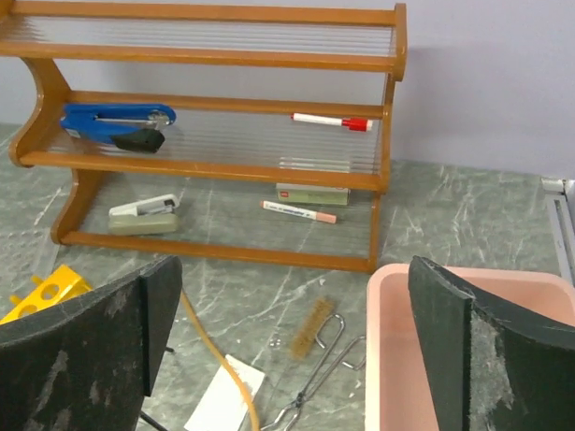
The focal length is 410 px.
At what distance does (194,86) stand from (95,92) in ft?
0.481

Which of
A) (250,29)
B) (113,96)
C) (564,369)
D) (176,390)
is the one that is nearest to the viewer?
(564,369)

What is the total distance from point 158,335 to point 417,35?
52.5 centimetres

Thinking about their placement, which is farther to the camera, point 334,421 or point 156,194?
point 156,194

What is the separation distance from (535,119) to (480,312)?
0.620 metres

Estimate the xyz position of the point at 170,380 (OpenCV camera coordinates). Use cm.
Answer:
(-14.8, 21.1, 52.3)

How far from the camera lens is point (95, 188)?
70.9 cm

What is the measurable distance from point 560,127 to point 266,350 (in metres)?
0.539

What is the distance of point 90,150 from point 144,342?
0.499 m

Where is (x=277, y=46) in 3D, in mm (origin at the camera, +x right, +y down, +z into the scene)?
(-11, -186, 446)

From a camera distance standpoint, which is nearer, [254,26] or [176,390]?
[254,26]

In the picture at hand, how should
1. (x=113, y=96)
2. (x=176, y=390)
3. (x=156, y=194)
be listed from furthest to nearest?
(x=156, y=194), (x=113, y=96), (x=176, y=390)

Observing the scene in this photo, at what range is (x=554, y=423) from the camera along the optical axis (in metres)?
0.064

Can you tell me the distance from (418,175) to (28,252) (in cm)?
64.5

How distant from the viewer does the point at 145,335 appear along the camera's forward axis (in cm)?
12.8

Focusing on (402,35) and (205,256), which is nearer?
(402,35)

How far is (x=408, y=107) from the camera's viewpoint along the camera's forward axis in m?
0.621

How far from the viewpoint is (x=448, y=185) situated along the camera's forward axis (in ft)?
2.186

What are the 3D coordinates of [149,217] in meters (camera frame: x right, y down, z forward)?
(-0.208, 0.003, 0.624)

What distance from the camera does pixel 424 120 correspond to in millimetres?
633

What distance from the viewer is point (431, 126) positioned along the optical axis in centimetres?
63.9

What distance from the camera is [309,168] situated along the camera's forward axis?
0.515 m

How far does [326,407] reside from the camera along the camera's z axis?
0.488 metres
